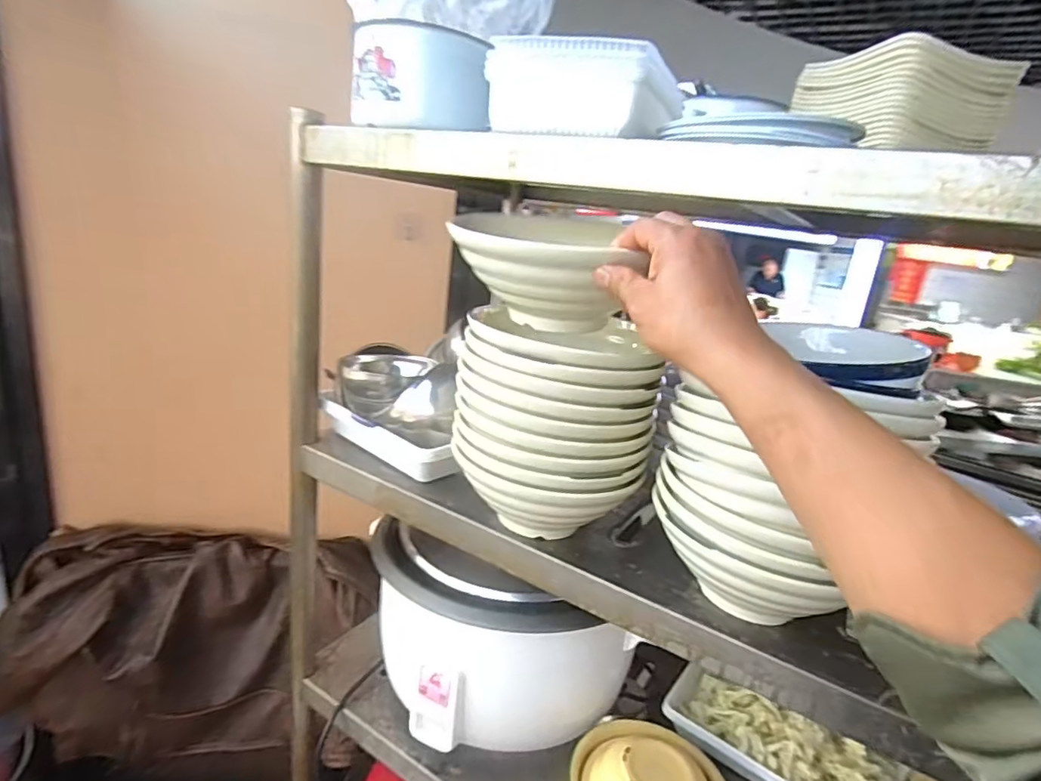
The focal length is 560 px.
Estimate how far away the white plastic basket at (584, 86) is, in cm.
55.3
